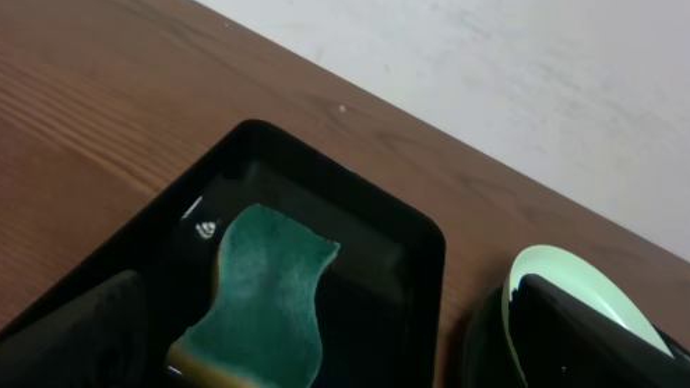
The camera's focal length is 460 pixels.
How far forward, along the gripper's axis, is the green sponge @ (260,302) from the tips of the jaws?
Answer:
11.5 cm
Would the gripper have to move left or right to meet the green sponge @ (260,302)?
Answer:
Left
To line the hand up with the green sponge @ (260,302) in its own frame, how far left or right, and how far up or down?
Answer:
Left by 3.8 cm, down by 12.1 cm
